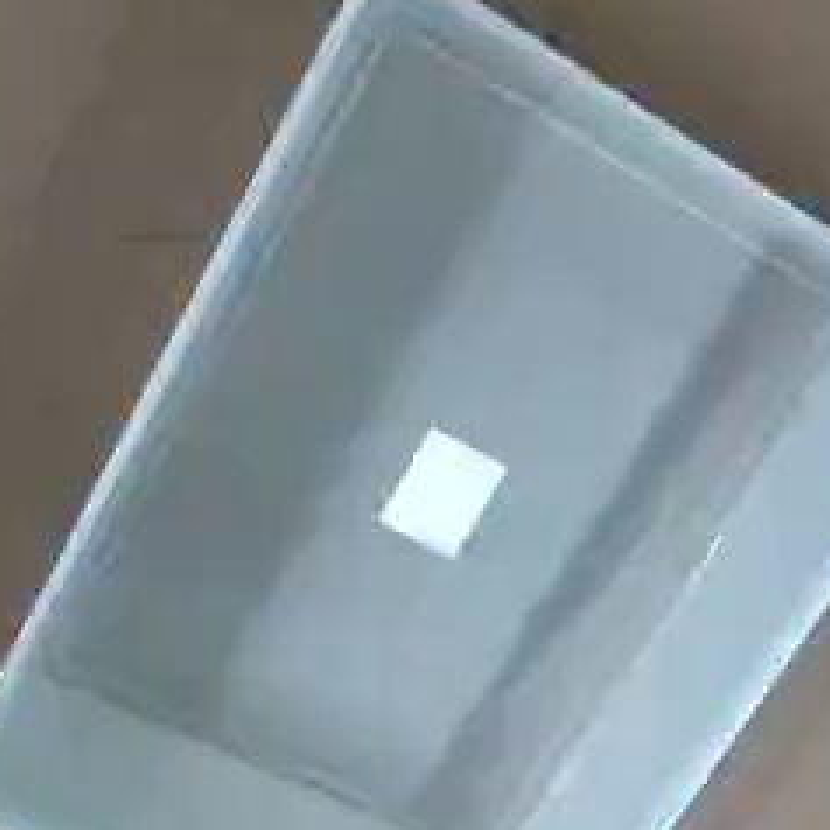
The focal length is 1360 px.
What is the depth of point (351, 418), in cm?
54.0
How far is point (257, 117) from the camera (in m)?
0.49
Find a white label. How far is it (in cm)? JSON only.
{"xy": [443, 488], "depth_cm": 55.5}
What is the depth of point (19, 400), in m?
0.52
